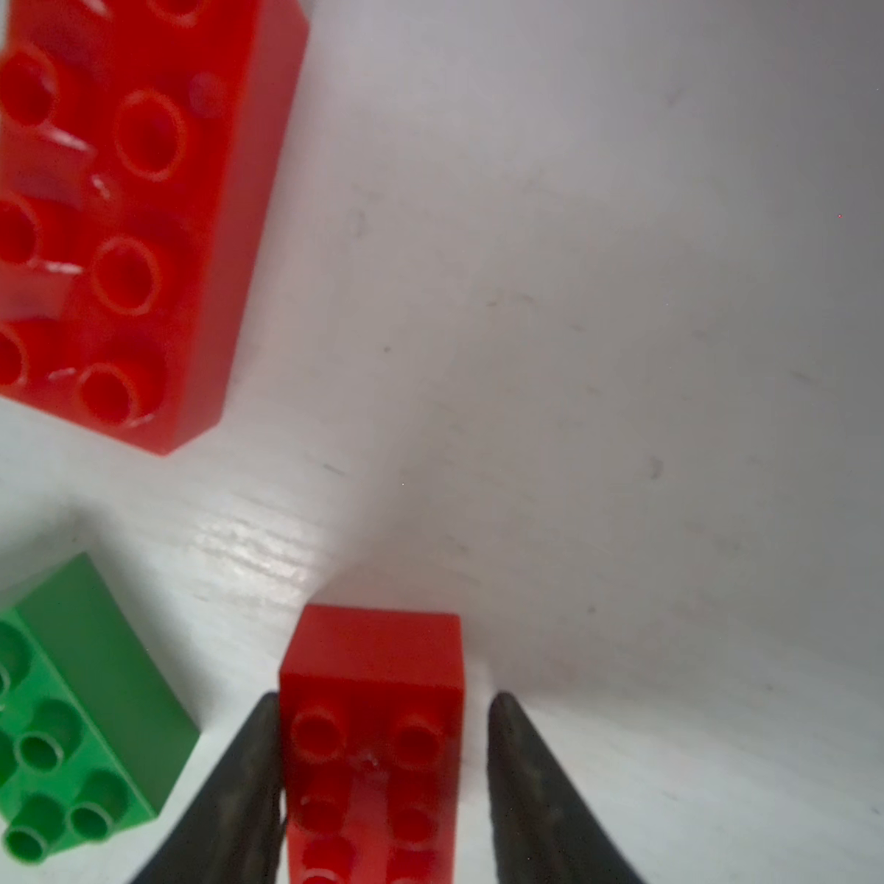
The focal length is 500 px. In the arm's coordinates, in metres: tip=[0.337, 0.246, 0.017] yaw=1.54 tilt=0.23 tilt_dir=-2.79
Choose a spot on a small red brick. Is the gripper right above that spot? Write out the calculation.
Small red brick: at (372, 650)
Going straight down, the gripper lands at: (381, 721)
Offset right in the picture: about -0.002 m
Offset up in the picture: about 0.017 m
Picture right, in the arm's axes = (cos(yaw), sin(yaw)) = (cos(1.54), sin(1.54)) = (0.031, 1.000)
Picture up, in the arm's axes = (-sin(yaw), cos(yaw)) = (-1.000, 0.031)
Move = offset right * picture right + offset up * picture up = -0.002 * (0.031, 1.000) + 0.017 * (-1.000, 0.031) = (-0.017, -0.001) m
New position = tip + move = (0.337, 0.246) + (-0.017, -0.001) = (0.320, 0.245) m
Distance to move = sqrt((-0.017)^2 + (-0.001)^2) = 0.017 m
Lined up (within 0.02 m)? 0.017 < 0.02, so yes
